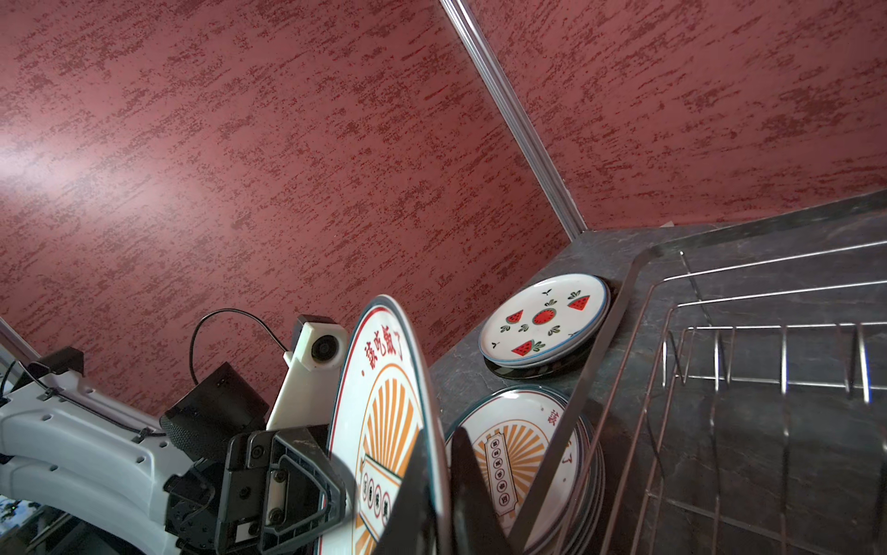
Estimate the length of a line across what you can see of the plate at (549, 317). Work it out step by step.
Actual size ≈ 20.4 cm
Opposite edges: (480, 351), (608, 290)
Apparent size = √((608 − 480)² + (351 − 290)²) = 142 px
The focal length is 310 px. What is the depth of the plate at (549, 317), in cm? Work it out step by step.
Depth = focal length × actual size / apparent size = 310 × 20.4 / 142 = 44.5 cm
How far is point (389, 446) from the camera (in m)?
0.143
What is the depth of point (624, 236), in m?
0.610
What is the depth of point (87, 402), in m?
0.310
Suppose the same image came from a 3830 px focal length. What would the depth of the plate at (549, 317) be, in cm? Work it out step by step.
Depth = focal length × actual size / apparent size = 3830 × 20.4 / 142 = 550.2 cm
